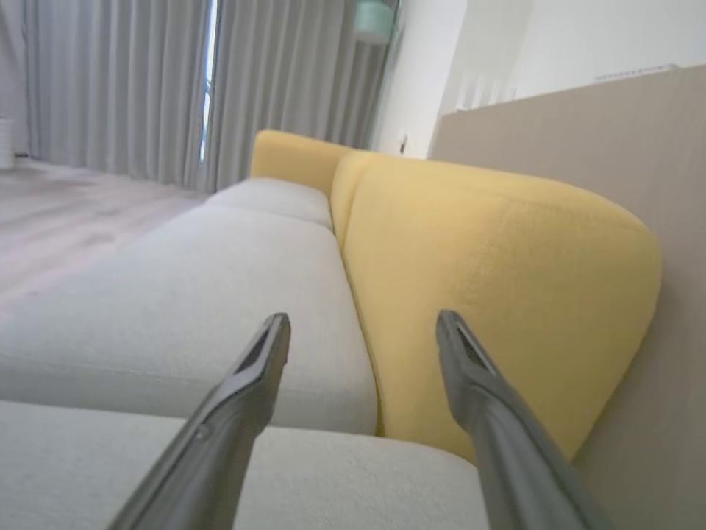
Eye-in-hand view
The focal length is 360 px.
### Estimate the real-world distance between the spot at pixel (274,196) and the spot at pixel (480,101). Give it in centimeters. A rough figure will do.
Roughly 102 cm.

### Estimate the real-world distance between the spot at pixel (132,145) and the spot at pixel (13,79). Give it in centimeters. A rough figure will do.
Roughly 94 cm.

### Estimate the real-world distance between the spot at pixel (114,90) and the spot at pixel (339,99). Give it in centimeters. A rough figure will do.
Roughly 187 cm.

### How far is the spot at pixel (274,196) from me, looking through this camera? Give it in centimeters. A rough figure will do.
Roughly 184 cm from the viewpoint.

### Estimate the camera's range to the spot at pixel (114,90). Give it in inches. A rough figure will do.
It's 122 in away.

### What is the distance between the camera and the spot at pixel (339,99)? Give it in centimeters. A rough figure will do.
Estimated at 330 cm.

